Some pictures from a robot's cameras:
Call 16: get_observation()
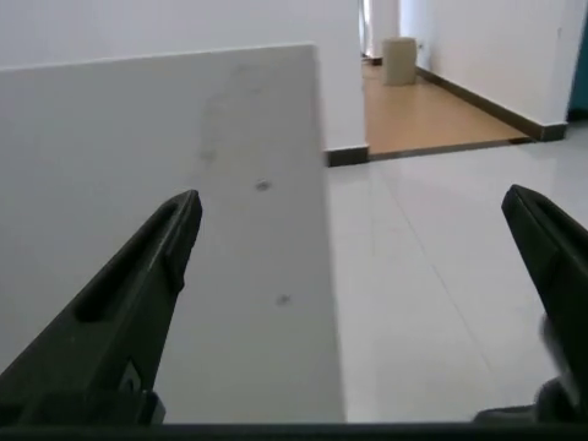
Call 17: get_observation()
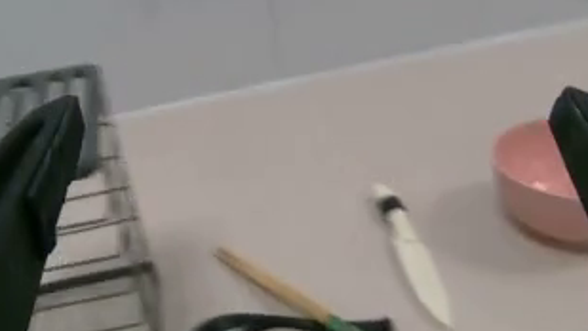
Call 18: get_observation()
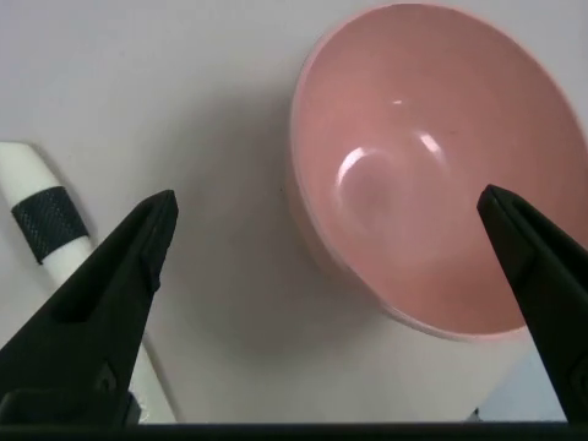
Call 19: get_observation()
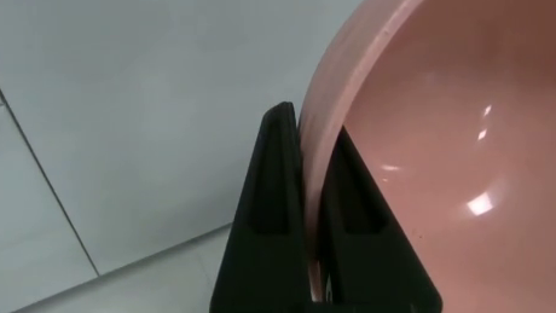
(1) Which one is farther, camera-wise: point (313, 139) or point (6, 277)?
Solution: Point (6, 277)
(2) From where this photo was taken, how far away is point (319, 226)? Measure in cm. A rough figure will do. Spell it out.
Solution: Eight centimetres
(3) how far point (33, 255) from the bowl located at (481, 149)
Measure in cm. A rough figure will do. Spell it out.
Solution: Forty-eight centimetres
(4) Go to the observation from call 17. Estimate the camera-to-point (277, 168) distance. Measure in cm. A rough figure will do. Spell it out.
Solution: Seventy-four centimetres
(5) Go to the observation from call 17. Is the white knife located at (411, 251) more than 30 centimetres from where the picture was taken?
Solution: Yep
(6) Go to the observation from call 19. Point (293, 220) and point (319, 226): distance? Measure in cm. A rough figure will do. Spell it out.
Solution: One centimetre
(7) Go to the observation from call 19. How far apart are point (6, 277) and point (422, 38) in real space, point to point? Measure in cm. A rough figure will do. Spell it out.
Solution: Fifty-three centimetres
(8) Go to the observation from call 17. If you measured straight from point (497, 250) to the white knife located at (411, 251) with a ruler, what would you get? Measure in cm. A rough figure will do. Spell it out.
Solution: Eight centimetres
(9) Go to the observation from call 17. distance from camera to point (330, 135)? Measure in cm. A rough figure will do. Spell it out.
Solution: Seventy-nine centimetres
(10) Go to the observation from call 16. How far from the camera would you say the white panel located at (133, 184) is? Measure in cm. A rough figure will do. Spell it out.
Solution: Thirty-six centimetres
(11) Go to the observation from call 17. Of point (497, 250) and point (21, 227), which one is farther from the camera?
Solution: Point (497, 250)
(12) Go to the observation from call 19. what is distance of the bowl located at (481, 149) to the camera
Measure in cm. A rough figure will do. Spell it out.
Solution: Sixteen centimetres
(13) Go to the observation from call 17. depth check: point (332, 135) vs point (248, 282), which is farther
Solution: Point (332, 135)
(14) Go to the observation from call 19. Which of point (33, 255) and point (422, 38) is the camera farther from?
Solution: Point (33, 255)
